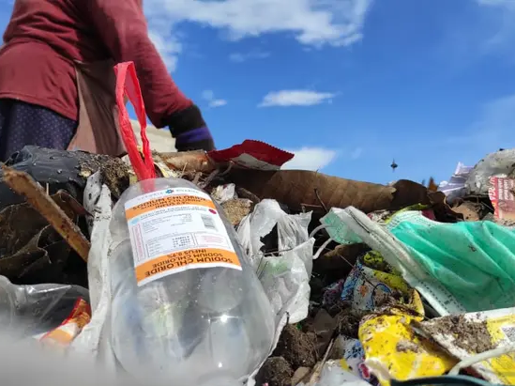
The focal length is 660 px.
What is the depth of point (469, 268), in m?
0.414
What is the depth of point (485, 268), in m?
0.406
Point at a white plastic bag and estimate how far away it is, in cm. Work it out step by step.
Location: (98, 275)
Endpoints: (98, 174), (98, 360)
Size in the image = 360 − 174 = 186 px
Real size ≈ 11.1 cm
Depth = focal length × real size ÷ size in the image = 660 × 11.1 ÷ 186 = 39.4 cm
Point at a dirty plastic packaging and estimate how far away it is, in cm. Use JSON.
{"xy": [21, 304], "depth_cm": 40.6}
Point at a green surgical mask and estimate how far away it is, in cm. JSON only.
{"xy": [471, 257], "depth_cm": 41.1}
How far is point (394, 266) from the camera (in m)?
0.422
